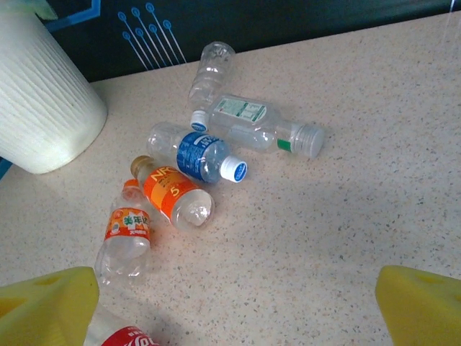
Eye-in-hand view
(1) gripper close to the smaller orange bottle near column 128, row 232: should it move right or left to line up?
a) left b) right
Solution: a
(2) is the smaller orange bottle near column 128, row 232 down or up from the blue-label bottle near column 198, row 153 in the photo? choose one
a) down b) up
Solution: a
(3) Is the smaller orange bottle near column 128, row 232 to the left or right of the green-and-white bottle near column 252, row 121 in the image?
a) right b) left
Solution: b
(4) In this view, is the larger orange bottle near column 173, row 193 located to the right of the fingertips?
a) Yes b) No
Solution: b
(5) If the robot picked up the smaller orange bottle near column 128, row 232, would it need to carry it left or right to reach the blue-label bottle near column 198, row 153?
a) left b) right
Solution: b
